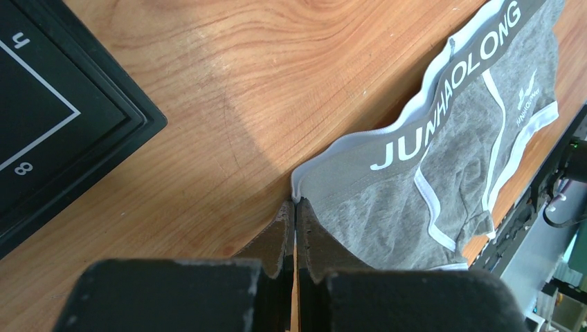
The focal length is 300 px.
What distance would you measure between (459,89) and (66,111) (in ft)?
0.738

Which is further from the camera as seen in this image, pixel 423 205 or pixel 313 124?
pixel 423 205

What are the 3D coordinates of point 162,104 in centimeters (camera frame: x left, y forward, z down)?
(4.8, 10.5, -2.3)

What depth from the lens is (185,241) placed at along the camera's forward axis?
4.93 inches

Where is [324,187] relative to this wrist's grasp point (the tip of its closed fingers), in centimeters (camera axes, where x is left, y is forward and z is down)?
(-1.5, 1.2, -0.7)

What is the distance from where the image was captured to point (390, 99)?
0.179 m

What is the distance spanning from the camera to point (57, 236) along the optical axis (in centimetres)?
9.7

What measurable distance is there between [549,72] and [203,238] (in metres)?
0.366

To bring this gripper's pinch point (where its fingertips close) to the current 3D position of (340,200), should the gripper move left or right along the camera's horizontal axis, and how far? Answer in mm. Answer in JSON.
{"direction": "right", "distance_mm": 25}

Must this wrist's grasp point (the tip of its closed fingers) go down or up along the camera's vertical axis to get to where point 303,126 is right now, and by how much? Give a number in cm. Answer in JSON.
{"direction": "up", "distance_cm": 3.8}

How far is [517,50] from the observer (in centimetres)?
24.7

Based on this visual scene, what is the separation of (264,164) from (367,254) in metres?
0.105

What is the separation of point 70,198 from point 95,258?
0.039m

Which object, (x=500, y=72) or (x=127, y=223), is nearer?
(x=127, y=223)

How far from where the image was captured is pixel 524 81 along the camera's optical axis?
270 mm

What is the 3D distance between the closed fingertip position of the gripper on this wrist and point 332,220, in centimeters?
3.3

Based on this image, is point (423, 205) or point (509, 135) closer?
point (423, 205)

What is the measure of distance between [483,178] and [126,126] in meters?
0.288

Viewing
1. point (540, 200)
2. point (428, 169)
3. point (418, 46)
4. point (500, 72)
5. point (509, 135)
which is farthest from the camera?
point (540, 200)

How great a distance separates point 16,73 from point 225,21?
6.5 cm

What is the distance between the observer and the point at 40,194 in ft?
0.244

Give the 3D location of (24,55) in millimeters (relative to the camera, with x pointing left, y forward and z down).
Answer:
(61, 66, -25)

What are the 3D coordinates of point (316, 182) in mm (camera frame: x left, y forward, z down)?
(-9, 157, 7)

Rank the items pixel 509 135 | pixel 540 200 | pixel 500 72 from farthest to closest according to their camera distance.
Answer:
pixel 540 200 > pixel 509 135 > pixel 500 72

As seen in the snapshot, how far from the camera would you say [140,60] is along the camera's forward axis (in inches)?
3.83

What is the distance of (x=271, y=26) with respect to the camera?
121mm

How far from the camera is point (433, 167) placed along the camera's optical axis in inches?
8.71
